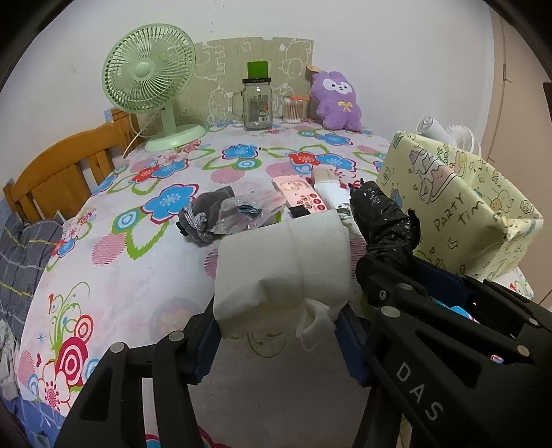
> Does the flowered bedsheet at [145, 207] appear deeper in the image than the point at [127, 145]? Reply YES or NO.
NO.
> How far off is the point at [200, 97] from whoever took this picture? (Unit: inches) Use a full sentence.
The camera sees the point at [200, 97] at a depth of 19.6 inches.
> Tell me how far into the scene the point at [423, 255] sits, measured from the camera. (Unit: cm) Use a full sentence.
From the lens, the point at [423, 255] is about 15.7 centimeters away.
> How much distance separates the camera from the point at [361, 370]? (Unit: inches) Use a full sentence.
The distance between the lens and the point at [361, 370] is 2.4 inches.
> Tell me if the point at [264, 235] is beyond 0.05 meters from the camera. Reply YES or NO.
YES.
